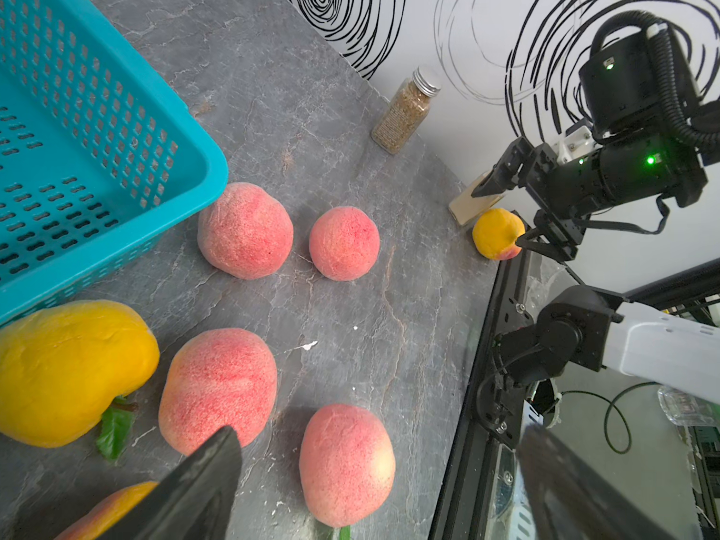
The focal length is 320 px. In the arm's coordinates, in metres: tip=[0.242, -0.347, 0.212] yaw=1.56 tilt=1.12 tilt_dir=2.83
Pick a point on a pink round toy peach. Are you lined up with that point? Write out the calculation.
Pink round toy peach: at (345, 233)
Where the gripper would land if lowered vertically: (238, 459)
Offset right in the image ≈ 0.046 m
Offset up in the image ≈ 0.173 m
Image right, in the arm's axes = (cos(yaw), sin(yaw)) = (cos(1.56), sin(1.56)) = (0.011, 1.000)
Image up, in the arm's axes = (-sin(yaw), cos(yaw)) = (-1.000, 0.011)
Move = offset right × image right + offset up × image up = 0.046 × (0.011, 1.000) + 0.173 × (-1.000, 0.011) = (-0.172, 0.048) m
New position = tip + move = (0.242, -0.347) + (-0.172, 0.048) = (0.070, -0.299) m
Distance to move = √((-0.172)² + 0.048²) = 0.179 m
Lined up (within 0.02 m)? 0.179 ≥ 0.02, so no
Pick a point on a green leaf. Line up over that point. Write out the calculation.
Green leaf: at (120, 414)
Where the gripper would land if lowered vertically: (238, 459)
Offset right in the image ≈ -0.081 m
Offset up in the image ≈ 0.022 m
Image right, in the arm's axes = (cos(yaw), sin(yaw)) = (cos(1.56), sin(1.56)) = (0.011, 1.000)
Image up, in the arm's axes = (-sin(yaw), cos(yaw)) = (-1.000, 0.011)
Move = offset right × image right + offset up × image up = -0.081 × (0.011, 1.000) + 0.022 × (-1.000, 0.011) = (-0.023, -0.081) m
New position = tip + move = (0.242, -0.347) + (-0.023, -0.081) = (0.219, -0.428) m
Distance to move = √((-0.023)² + (-0.081)²) = 0.084 m
Lined up to begin with (within 0.02 m)? 0.084 ≥ 0.02, so no
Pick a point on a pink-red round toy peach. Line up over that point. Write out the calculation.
Pink-red round toy peach: at (244, 225)
Where the gripper would land if lowered vertically: (238, 459)
Offset right in the image ≈ -0.042 m
Offset up in the image ≈ 0.148 m
Image right, in the arm's axes = (cos(yaw), sin(yaw)) = (cos(1.56), sin(1.56)) = (0.011, 1.000)
Image up, in the arm's axes = (-sin(yaw), cos(yaw)) = (-1.000, 0.011)
Move = offset right × image right + offset up × image up = -0.042 × (0.011, 1.000) + 0.148 × (-1.000, 0.011) = (-0.148, -0.040) m
New position = tip + move = (0.242, -0.347) + (-0.148, -0.040) = (0.094, -0.387) m
Distance to move = √((-0.148)² + (-0.040)²) = 0.153 m
Lined up to begin with (within 0.02 m)? 0.153 ≥ 0.02, so no
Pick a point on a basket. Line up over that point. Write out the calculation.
Basket: at (72, 160)
Where the gripper would land if lowered vertically: (238, 459)
Offset right in the image ≈ -0.177 m
Offset up in the image ≈ 0.197 m
Image right, in the arm's axes = (cos(yaw), sin(yaw)) = (cos(1.56), sin(1.56)) = (0.011, 1.000)
Image up, in the arm's axes = (-sin(yaw), cos(yaw)) = (-1.000, 0.011)
Move = offset right × image right + offset up × image up = -0.177 × (0.011, 1.000) + 0.197 × (-1.000, 0.011) = (-0.199, -0.175) m
New position = tip + move = (0.242, -0.347) + (-0.199, -0.175) = (0.043, -0.522) m
Distance to move = √((-0.199)² + (-0.175)²) = 0.265 m
Lined up to begin with (within 0.02 m)? 0.265 ≥ 0.02, so no
